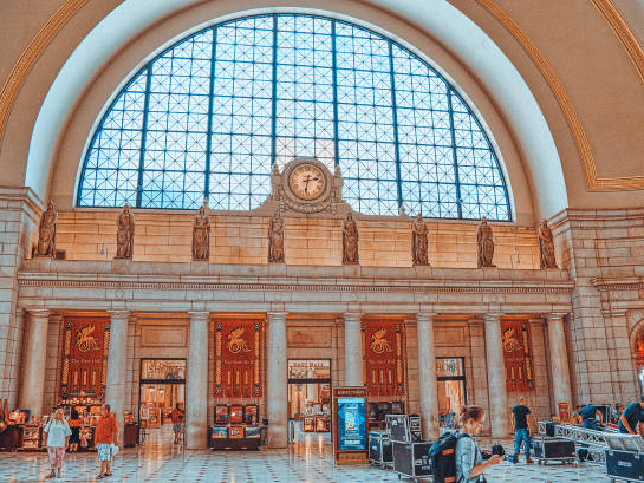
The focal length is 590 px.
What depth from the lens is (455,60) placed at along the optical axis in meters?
26.4

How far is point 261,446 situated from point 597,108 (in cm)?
1758

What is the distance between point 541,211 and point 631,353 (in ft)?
21.5

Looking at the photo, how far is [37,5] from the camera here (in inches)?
766

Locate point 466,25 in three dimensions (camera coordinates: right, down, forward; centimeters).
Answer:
(581, -871, 2381)

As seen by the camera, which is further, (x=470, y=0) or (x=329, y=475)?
(x=470, y=0)

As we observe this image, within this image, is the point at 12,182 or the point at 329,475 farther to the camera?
the point at 12,182

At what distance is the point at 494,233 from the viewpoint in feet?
79.5

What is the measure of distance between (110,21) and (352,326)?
46.7 feet

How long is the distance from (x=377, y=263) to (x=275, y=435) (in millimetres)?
7730

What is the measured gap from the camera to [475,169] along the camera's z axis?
25.4 m

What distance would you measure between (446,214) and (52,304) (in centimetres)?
1508

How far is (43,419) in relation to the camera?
18.1 meters

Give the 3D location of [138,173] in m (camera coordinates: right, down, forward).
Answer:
(-7.12, -2.67, 23.05)

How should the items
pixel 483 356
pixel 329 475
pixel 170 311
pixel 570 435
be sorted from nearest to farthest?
pixel 329 475
pixel 570 435
pixel 170 311
pixel 483 356

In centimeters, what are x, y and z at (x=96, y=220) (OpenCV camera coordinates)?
(-839, -79, 2204)

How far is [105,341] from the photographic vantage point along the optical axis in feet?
67.1

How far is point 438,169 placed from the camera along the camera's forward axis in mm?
24975

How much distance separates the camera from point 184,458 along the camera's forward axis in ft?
52.1

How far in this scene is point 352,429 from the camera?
14231 mm

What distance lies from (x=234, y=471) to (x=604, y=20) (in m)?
20.2

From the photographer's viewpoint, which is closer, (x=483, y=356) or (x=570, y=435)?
(x=570, y=435)

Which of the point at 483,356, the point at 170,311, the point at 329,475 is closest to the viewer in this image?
the point at 329,475
